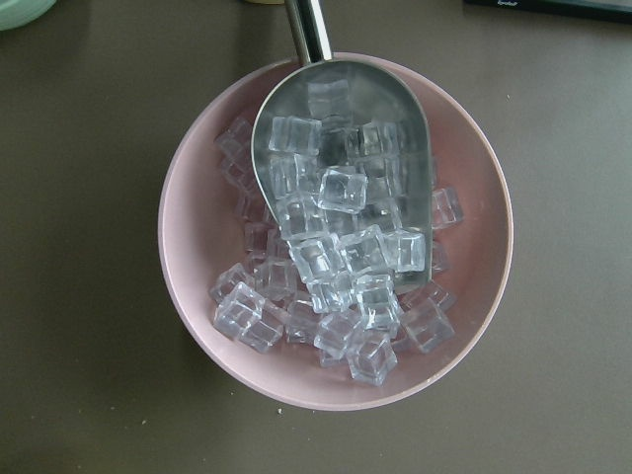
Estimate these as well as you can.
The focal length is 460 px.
Depth to the point at column 298, row 222, please. (Unit: inches) Use a full sentence. From the viewpoint of this photo, the point at column 298, row 222 is 10.4 in away.
Depth to the point at column 560, row 209, please. (Unit: inches) Use a full sentence. From the viewpoint of this photo, the point at column 560, row 209 is 14.6 in away.
Depth to the point at column 484, row 58, please. (Unit: inches) Use a full sentence. From the viewpoint of this photo, the point at column 484, row 58 is 14.6 in away.
